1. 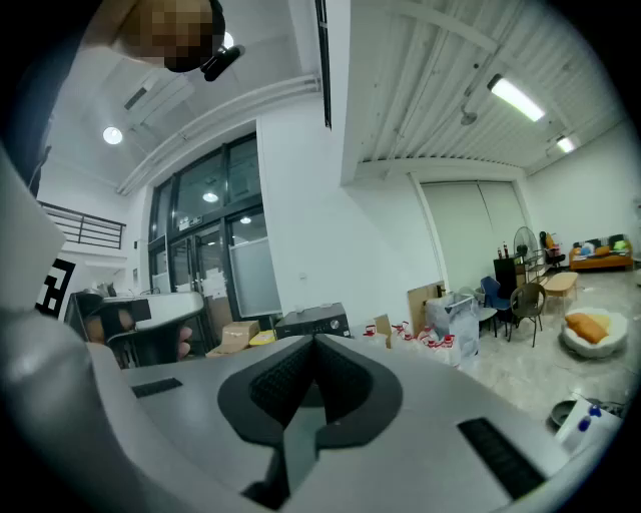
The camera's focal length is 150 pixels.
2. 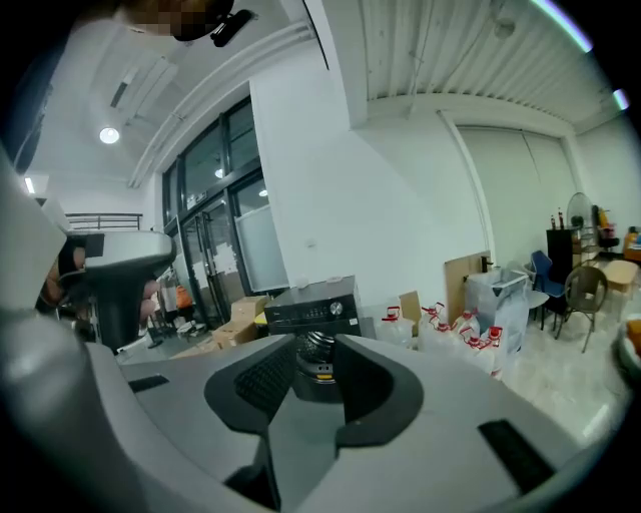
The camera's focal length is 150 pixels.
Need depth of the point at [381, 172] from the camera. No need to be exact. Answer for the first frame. Looking through the camera, the point at [381, 172] is about 2.0 meters away.
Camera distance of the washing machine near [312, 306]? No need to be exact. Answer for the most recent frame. The range from the camera to the washing machine near [312, 306] is 0.8 meters.
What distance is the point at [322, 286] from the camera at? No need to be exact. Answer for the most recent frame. The depth of the point at [322, 286] is 1.1 meters.
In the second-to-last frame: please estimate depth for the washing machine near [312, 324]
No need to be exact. The camera sees the washing machine near [312, 324] at a depth of 1.1 meters.
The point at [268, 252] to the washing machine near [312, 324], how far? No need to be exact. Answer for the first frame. Measured point to point, the point at [268, 252] and the washing machine near [312, 324] are 1.6 meters apart.
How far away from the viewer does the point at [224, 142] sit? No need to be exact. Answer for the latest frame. The depth of the point at [224, 142] is 2.2 meters.
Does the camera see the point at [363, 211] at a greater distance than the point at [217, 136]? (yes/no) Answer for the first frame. No.
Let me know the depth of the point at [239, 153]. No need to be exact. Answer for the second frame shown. The range from the camera to the point at [239, 153] is 2.2 meters.
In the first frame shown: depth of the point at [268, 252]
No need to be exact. The z-distance from the camera to the point at [268, 252] is 2.4 meters.
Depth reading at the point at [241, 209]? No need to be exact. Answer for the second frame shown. The z-distance from the camera to the point at [241, 209] is 2.3 meters.
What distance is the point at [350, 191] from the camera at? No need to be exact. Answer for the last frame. From where the picture was taken, the point at [350, 191] is about 1.5 meters away.
